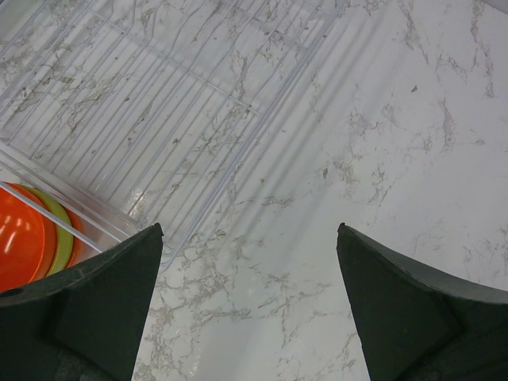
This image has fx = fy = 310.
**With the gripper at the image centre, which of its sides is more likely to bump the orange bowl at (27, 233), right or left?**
left

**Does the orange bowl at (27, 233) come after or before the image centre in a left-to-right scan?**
before

